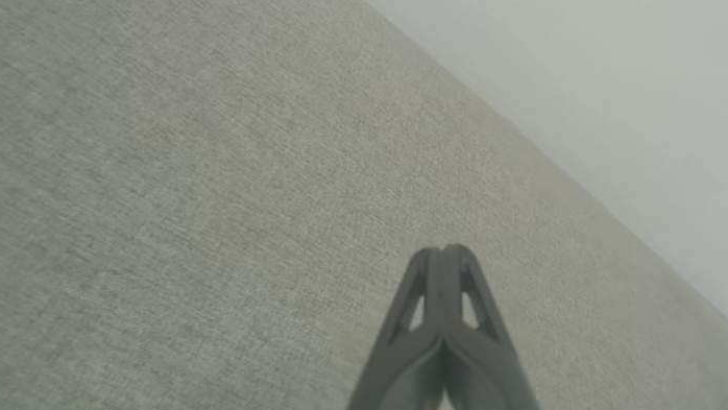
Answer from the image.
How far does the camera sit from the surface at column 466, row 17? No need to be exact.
Roughly 60 centimetres.
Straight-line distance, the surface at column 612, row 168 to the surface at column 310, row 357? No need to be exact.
Roughly 61 centimetres.
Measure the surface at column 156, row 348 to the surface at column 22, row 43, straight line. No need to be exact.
Roughly 12 centimetres.
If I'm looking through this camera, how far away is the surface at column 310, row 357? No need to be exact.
Roughly 19 centimetres.
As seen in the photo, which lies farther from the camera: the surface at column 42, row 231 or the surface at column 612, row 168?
The surface at column 612, row 168.
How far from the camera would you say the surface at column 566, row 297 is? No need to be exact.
Roughly 31 centimetres.
